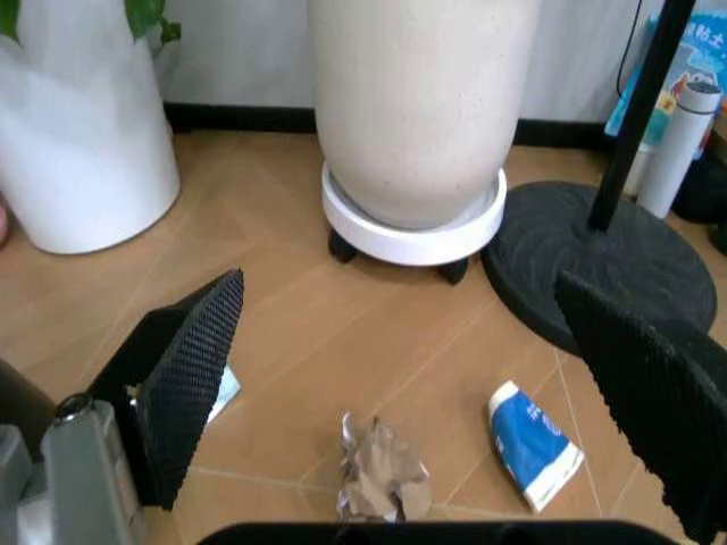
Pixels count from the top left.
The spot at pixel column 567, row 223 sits 0.751 m from the camera.
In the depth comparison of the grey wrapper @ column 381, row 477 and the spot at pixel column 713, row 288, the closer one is the grey wrapper @ column 381, row 477.
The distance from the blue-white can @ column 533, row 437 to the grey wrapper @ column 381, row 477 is 0.212 m.
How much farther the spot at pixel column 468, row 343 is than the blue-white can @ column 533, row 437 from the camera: 0.164 m.
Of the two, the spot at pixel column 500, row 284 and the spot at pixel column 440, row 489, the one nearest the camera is the spot at pixel column 440, row 489.
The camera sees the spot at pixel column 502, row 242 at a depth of 0.735 m.
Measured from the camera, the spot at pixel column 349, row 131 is 0.612 m away.
